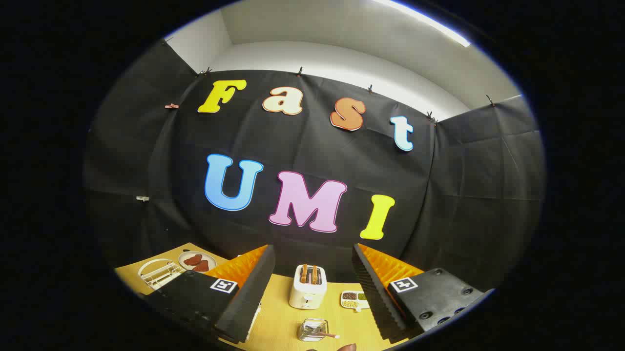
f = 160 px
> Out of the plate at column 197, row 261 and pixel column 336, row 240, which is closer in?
plate at column 197, row 261
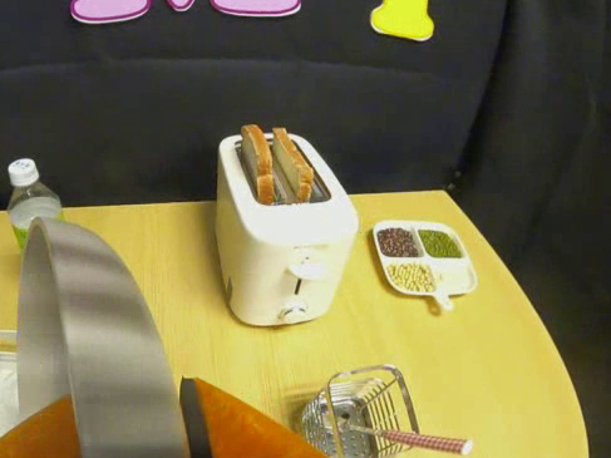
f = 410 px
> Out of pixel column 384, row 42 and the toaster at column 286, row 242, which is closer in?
toaster at column 286, row 242
